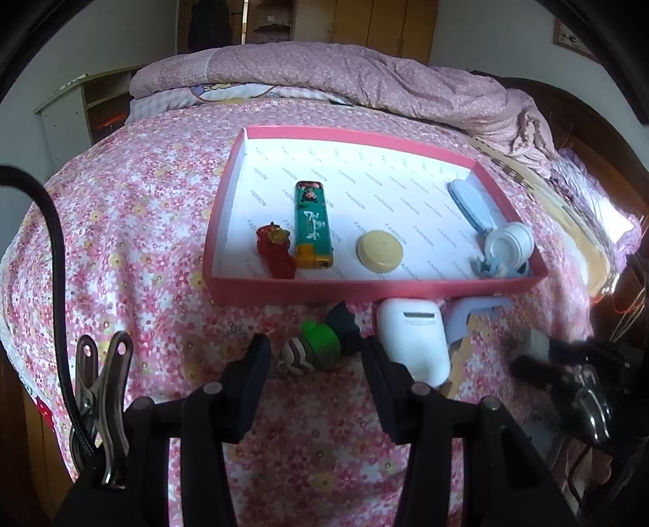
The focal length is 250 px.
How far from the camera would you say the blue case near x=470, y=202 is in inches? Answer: 8.3
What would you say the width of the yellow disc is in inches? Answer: 1.3
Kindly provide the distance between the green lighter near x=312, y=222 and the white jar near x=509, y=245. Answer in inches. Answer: 6.6
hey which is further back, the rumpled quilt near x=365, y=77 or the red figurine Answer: rumpled quilt
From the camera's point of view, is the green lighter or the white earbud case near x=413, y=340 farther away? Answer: green lighter
